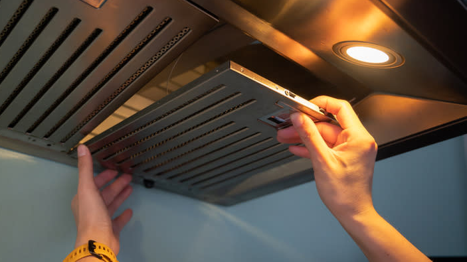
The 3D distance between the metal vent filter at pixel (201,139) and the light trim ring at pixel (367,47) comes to 23 cm.
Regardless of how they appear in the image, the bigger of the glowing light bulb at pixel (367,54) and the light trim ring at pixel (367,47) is the light trim ring.
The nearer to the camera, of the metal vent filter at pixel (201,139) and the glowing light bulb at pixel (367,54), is the glowing light bulb.
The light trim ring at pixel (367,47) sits 58 cm from the camera.
